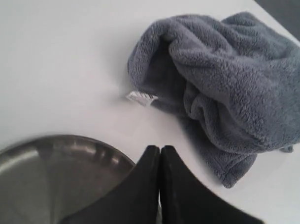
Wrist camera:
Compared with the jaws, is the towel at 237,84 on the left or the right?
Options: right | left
right

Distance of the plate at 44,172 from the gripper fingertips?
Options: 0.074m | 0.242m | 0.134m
0.242m

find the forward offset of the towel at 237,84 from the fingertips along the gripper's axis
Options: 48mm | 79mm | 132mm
132mm

